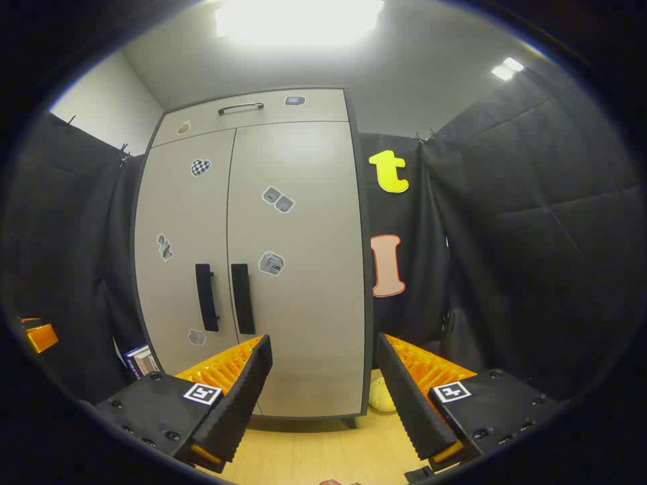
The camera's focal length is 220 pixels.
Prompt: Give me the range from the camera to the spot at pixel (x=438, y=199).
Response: It's about 830 millimeters away.

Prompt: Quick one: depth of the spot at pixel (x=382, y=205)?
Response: 1061 millimeters from the camera.

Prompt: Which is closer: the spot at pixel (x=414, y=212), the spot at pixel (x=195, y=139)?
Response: The closer one is the spot at pixel (x=195, y=139).

